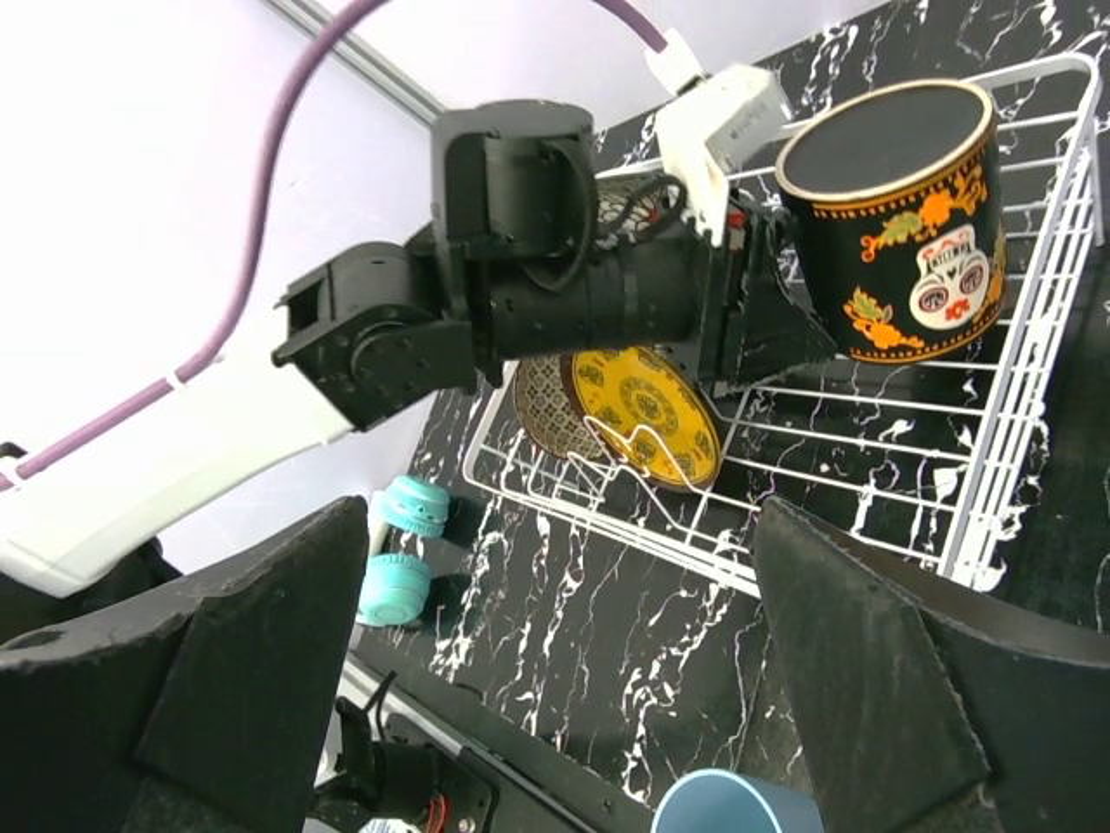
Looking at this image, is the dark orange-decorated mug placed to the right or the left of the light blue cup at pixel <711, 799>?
right
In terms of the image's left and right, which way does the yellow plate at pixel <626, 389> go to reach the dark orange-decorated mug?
right
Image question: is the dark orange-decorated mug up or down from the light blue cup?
up
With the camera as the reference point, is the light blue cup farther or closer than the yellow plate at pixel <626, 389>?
closer
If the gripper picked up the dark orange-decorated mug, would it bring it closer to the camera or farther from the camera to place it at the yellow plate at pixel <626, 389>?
farther
